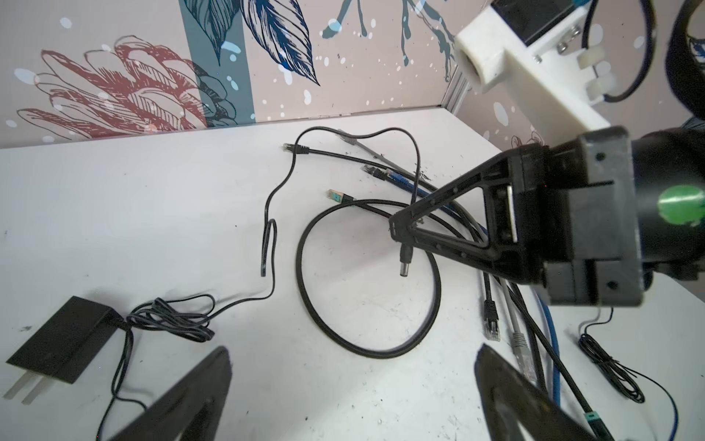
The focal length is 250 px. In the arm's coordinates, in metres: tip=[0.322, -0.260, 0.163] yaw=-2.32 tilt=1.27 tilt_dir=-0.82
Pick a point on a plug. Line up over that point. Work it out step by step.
Plug: pixel (57, 352)
Where the gripper would land: (311, 425)
Offset right in the image ≈ -0.186 m
Offset up in the image ≈ 0.033 m
Image right, in the arm's axes = (cos(yaw), sin(yaw)) = (cos(-2.32), sin(-2.32)) = (-0.681, -0.732)
Image up, in the arm's axes = (-sin(yaw), cos(yaw)) = (0.732, -0.681)
Move = offset right * image right + offset up * image up = -0.186 * (-0.681, -0.732) + 0.033 * (0.732, -0.681) = (0.151, 0.114) m
Goal = tip + move = (0.322, -0.260) + (0.151, 0.114) = (0.473, -0.146) m
Distance to move = sqrt(0.151^2 + 0.114^2) = 0.189 m
Lined up before moving (within 0.02 m)? 0.189 >= 0.02, so no
